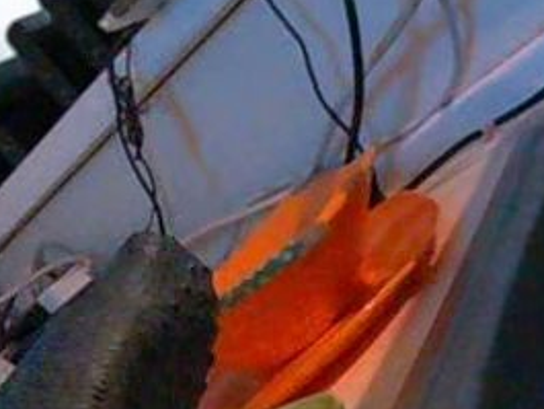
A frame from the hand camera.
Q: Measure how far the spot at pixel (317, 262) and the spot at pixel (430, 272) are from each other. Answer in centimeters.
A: Approx. 6.0 centimeters
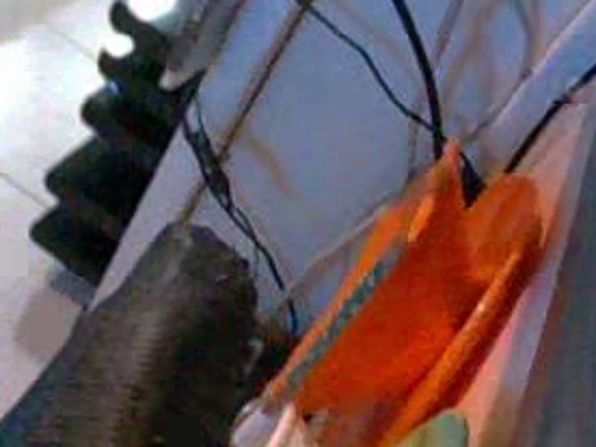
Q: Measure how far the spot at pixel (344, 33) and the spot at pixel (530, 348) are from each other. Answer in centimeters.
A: Approx. 32.0 centimeters
